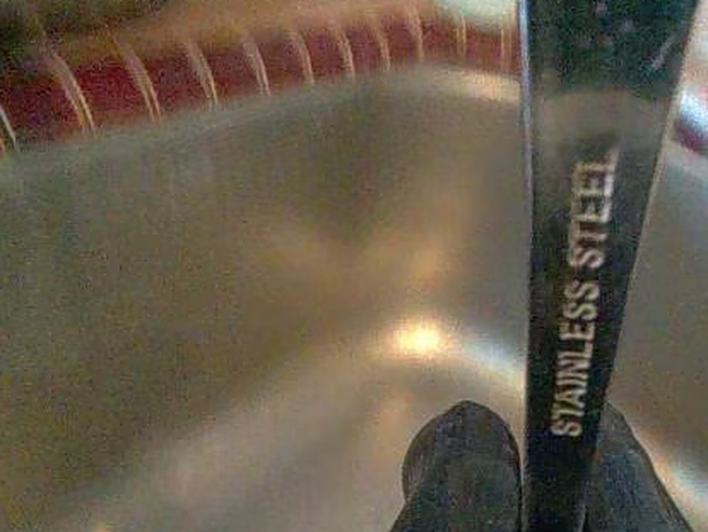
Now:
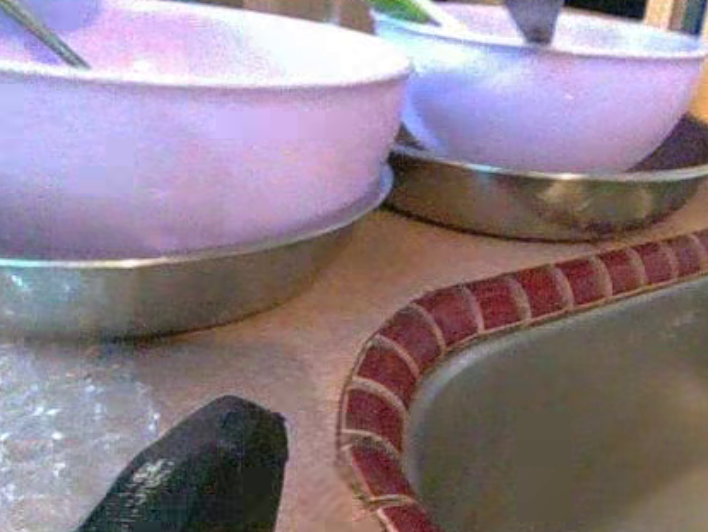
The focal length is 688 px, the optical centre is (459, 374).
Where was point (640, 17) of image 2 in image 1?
out of view
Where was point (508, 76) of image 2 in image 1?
out of view
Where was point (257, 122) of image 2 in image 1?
out of view
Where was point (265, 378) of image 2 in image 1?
out of view
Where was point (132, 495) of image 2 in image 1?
on the gripper
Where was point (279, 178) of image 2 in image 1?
out of view
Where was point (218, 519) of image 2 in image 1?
on the gripper
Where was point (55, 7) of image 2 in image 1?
out of view
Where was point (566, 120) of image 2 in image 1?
out of view
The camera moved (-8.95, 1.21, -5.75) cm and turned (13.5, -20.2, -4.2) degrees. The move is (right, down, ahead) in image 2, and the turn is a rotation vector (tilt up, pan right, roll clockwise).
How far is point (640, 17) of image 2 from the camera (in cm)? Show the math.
Same point in image 1: out of view, so can't triangulate
Depth by eye ≈ 33.1 cm
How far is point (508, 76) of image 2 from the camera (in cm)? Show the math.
Same point in image 1: out of view, so can't triangulate
Depth by eye ≈ 24.0 cm
